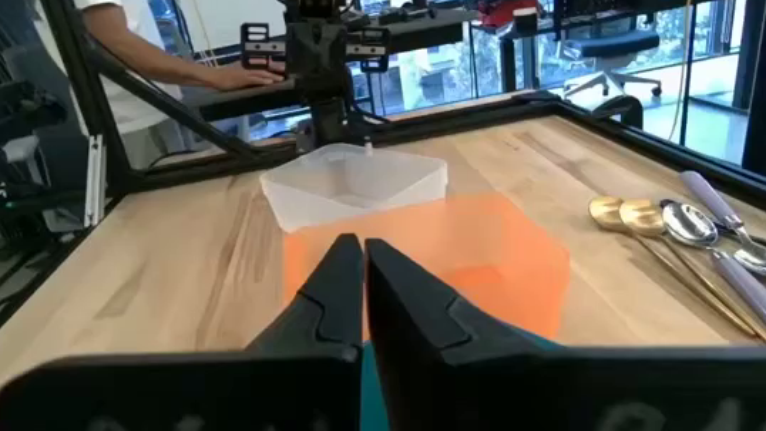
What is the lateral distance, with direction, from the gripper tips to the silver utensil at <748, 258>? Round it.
12 in to the right
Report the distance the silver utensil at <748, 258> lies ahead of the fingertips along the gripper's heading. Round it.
8 in
